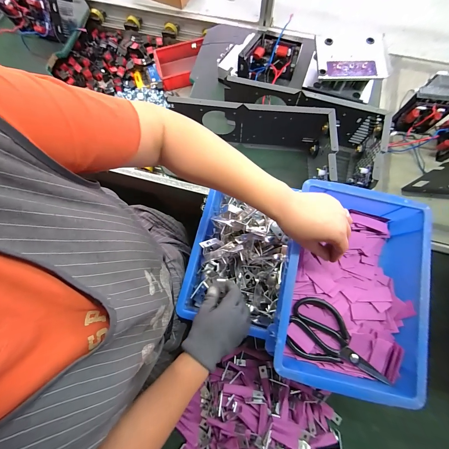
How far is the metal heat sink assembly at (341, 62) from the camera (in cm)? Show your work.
Edge pixels: (308, 68), (390, 67)
True size ≈ 24.9 cm
Size in the image = √((390 − 308)² + (68 − 67)²) = 82 px
Focal length ≈ 230 px
Depth = focal length × true size ÷ size in the image = 230 × 24.9 ÷ 82 = 69.8 cm
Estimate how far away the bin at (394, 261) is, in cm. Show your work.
Edge pixels: (354, 186), (354, 398)
True size ≈ 33.9 cm
Size in the image = 398 − 186 = 212 px
Depth = focal length × true size ÷ size in the image = 230 × 33.9 ÷ 212 = 36.8 cm
